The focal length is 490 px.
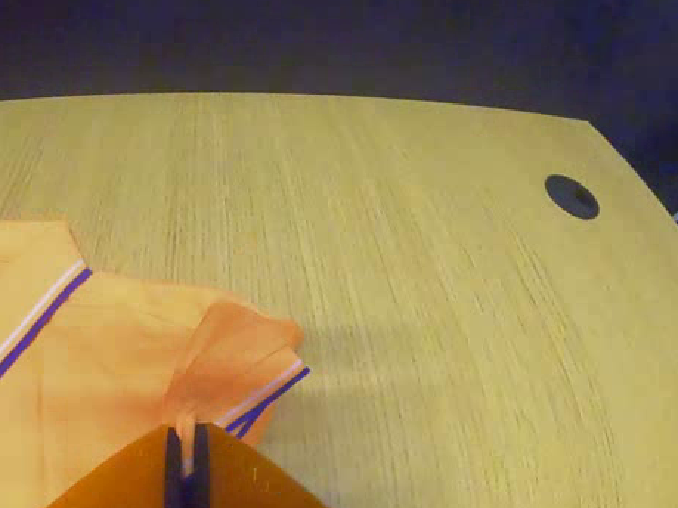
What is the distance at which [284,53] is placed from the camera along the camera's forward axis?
374mm

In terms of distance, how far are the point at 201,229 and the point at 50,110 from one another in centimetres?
21.9

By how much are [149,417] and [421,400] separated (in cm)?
12.2

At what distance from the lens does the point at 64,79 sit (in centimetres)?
33.9

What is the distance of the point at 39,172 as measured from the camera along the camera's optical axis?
10.95 inches

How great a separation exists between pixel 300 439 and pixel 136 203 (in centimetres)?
19.0

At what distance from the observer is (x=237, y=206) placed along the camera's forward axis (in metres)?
0.286

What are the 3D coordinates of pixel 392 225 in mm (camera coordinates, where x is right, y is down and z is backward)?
(34, -20, -295)

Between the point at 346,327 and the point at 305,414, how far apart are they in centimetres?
5.6

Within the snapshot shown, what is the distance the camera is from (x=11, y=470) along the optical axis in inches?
5.51

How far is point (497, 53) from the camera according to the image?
0.409 metres

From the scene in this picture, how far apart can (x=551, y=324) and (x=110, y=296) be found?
0.811 ft

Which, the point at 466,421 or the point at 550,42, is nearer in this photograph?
the point at 466,421

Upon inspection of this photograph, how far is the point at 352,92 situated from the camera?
419mm

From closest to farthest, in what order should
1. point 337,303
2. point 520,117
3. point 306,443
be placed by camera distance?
point 306,443, point 337,303, point 520,117

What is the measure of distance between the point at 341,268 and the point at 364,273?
13 millimetres

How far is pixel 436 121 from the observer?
0.411 m

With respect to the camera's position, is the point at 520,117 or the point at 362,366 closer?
the point at 362,366

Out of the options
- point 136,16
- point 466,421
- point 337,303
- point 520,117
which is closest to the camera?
point 466,421

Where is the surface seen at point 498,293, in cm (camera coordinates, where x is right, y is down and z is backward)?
(9.5, 2.6, -26.9)

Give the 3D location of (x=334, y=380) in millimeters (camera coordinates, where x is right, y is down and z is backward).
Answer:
(0, 64, -209)

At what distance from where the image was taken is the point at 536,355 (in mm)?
241

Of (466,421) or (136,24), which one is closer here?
(466,421)
